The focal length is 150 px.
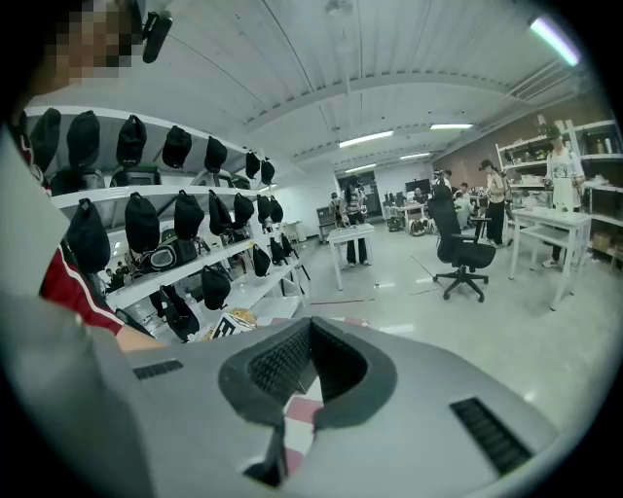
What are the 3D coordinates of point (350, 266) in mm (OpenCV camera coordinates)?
(743, 374, 2693)

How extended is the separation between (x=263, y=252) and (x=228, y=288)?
1.517 ft

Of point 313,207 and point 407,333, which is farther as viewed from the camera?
point 313,207

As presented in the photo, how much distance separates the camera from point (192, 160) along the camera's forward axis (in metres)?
0.91

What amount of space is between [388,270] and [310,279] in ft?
4.37

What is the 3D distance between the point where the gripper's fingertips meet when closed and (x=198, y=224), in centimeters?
78.8

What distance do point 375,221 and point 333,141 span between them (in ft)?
9.52

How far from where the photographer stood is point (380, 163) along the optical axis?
433.8 cm

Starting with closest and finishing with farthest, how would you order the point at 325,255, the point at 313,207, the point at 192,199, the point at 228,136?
the point at 192,199 → the point at 228,136 → the point at 325,255 → the point at 313,207

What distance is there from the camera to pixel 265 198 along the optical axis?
125.7 cm

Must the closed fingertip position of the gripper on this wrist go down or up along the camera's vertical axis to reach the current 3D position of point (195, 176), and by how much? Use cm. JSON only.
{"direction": "up", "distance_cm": 77.4}

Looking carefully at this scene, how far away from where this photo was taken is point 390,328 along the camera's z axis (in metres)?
1.12

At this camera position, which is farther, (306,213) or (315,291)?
(306,213)

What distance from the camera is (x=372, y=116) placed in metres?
2.32

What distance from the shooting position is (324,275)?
262.0cm

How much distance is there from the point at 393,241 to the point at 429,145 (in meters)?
3.99

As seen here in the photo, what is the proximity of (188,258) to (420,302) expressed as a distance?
6.710 feet

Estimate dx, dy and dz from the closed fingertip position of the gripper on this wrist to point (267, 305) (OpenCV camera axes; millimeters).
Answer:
(-541, 679, 1608)

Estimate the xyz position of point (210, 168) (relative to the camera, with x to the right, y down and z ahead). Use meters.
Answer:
(-0.666, -0.520, 0.794)

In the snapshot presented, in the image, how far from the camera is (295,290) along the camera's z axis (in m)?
2.24

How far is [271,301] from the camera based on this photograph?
181.1cm

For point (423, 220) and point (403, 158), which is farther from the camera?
point (403, 158)

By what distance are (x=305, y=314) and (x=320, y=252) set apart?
2.63m

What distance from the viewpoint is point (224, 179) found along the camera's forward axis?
1049 mm

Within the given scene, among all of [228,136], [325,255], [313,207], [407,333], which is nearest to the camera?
[407,333]

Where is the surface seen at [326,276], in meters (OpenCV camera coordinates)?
(0.269, 0.524, 2.552)

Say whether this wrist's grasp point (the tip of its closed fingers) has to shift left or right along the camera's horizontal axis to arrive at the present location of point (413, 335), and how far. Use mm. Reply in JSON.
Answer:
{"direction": "right", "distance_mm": 844}
